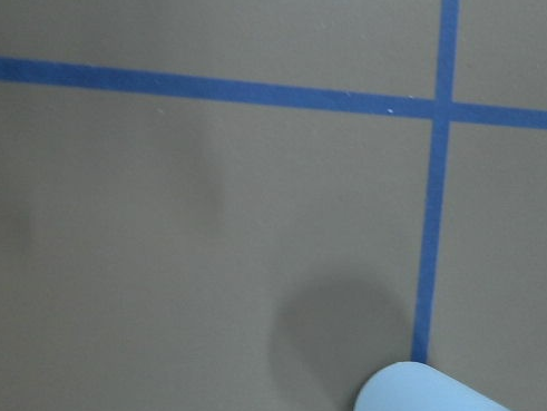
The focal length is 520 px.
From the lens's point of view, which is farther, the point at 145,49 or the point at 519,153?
the point at 519,153

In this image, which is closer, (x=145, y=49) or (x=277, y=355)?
(x=145, y=49)

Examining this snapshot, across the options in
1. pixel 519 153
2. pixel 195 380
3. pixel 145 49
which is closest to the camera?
pixel 145 49

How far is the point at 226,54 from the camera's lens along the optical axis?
0.240 m

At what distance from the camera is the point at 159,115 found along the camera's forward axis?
23.8 centimetres

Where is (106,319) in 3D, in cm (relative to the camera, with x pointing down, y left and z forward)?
(5.4, 7.9, 24.4)

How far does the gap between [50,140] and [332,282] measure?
0.493 ft

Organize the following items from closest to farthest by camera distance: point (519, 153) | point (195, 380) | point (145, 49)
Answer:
point (145, 49), point (195, 380), point (519, 153)

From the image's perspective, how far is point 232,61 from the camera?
0.791 feet

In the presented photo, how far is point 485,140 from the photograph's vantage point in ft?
0.898

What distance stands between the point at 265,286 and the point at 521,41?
18.6 centimetres

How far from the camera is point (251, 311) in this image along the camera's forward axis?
0.259 meters

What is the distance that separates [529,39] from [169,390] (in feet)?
0.849

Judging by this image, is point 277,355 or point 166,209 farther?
point 277,355

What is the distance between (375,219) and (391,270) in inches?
1.13

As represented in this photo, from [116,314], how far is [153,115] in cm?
9.5

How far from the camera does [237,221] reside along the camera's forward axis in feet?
0.825

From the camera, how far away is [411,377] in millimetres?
255

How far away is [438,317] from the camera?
282 mm

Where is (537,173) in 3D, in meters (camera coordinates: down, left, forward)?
(-0.018, -0.145, 0.283)

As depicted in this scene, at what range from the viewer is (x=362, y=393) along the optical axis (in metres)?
0.269

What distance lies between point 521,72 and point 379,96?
0.082 m

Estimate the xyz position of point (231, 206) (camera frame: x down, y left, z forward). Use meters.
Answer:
(0.001, 0.020, 0.250)
